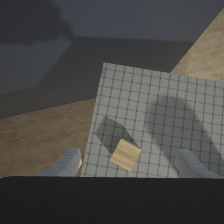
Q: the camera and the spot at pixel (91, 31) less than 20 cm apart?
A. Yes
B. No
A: B
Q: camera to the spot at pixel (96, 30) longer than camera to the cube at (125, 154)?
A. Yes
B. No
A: A
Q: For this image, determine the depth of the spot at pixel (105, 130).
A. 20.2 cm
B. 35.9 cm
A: A
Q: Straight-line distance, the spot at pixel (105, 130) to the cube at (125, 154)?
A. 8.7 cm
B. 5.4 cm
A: B
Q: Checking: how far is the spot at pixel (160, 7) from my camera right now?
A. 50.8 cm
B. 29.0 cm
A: B
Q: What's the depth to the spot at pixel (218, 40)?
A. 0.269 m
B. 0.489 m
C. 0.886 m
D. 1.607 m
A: C
